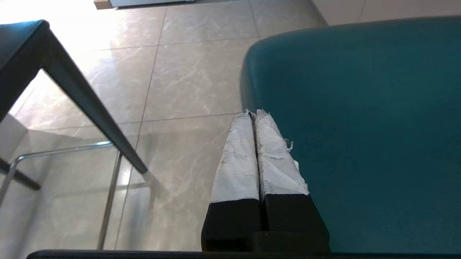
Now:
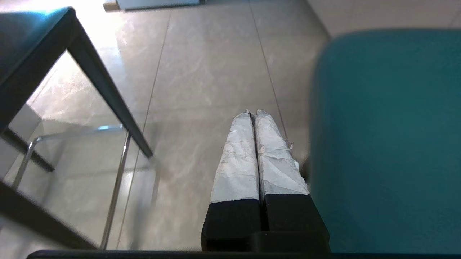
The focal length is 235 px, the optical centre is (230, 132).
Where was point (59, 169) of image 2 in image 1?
[47, 188]
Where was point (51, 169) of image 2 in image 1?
[37, 188]
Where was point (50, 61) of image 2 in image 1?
[16, 89]
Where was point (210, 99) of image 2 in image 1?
[208, 107]
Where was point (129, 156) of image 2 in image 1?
[121, 173]
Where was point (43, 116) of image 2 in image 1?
[29, 127]
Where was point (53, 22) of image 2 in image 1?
[20, 40]
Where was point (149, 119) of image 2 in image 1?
[143, 130]
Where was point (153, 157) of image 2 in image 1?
[148, 172]
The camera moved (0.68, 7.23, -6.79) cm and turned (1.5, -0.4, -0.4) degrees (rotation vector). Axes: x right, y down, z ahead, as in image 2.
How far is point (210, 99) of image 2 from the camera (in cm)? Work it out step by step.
Match in image 1: (208, 107)
Lens distortion: small
With the camera's turn undone = (208, 107) rotated by (-1.5, 0.4, 0.4) degrees = (210, 113)
Parallax in y = 113 - 99 = 14 px
Pixels from centre = 113 - 132 = -19 px
Depth = (focal length * move down - pixels from centre * move ahead) / parallax = (235 * 7.23 - (-19) * (-6.79)) / 14 = (1699.05 - 129.01) / 14 = 1570.04 / 14 = 112.1 cm
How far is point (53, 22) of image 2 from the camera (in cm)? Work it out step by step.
Match in image 1: (20, 40)
Lens distortion: small
With the camera's turn undone = (20, 40) rotated by (-1.5, 0.4, 0.4) degrees = (26, 46)
Parallax in x = 26 - 53 = -27 px
Pixels from centre = 26 - 230 = -204 px
Depth = (focal length * move right - pixels from centre * move ahead) / parallax = (235 * 0.68 - (-204) * (-6.79)) / (-27) = (159.8 - 1385.16) / (-27) = -1225.36 / (-27) = 45.4 cm
